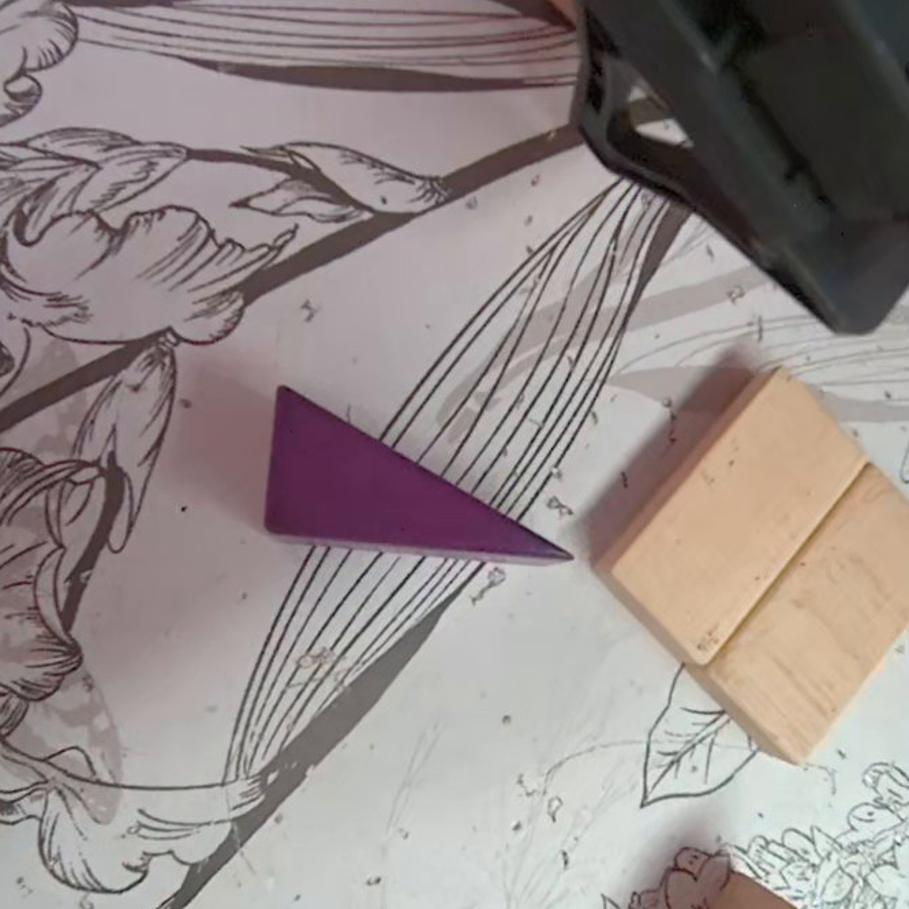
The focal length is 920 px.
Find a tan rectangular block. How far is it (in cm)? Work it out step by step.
Pixel: (859, 582)
Opposite edges: (781, 575), (882, 661)
Span in the image = √((882 − 781)² + (661 − 575)²) = 133 px
Physical span ≈ 2.9 cm
Distance from the camera = focal length × physical span ÷ span in the image = 920 × 2.9 ÷ 133 = 20.1 cm
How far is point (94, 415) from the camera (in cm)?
19.2
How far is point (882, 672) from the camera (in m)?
0.220
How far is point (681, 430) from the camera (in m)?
0.215
